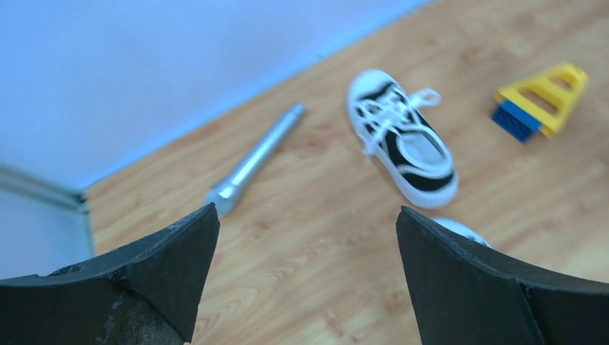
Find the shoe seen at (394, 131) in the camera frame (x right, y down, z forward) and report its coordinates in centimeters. (11.7, -6.1, 42.9)
